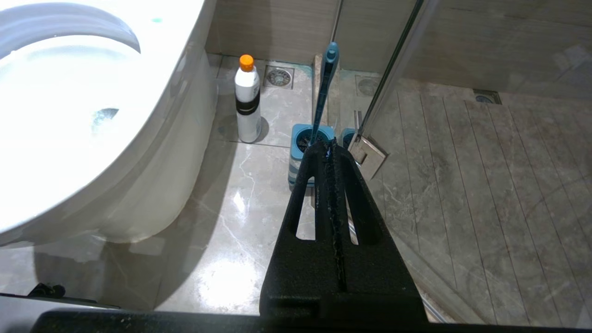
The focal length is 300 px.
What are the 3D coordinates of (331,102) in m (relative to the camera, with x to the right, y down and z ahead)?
(0.104, -0.197, 0.920)

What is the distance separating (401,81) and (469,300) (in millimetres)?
588

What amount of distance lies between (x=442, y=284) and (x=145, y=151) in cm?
69.5

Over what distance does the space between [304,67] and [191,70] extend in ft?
1.914

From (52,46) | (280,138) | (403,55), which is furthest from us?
(280,138)

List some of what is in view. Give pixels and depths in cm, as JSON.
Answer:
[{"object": "floor drain", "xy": [279, 77], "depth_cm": 100.8}]

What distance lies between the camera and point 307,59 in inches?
40.24

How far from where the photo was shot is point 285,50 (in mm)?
998

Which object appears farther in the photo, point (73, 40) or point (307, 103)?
point (307, 103)

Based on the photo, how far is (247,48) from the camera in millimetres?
998

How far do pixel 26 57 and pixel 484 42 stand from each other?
0.730 m

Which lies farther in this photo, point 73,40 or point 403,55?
point 73,40

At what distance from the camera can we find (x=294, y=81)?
1012mm

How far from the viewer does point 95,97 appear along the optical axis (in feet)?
2.051

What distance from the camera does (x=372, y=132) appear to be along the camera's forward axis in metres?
0.501

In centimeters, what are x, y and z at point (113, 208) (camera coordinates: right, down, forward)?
(-28.5, 6.4, 45.7)

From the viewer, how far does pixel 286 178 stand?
83.4 cm

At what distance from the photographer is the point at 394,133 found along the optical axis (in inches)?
18.78
